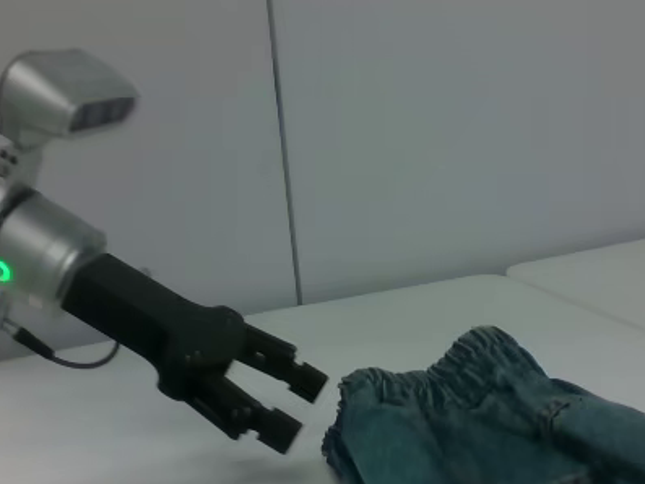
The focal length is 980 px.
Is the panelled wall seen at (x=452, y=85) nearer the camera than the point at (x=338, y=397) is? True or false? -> False
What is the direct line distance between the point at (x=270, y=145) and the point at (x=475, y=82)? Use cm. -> 20.8 centimeters
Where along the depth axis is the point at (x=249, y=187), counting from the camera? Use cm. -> 88.7 centimeters
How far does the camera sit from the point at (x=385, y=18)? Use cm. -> 89.3 centimeters
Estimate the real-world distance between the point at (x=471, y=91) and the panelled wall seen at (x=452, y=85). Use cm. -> 2.2 centimeters
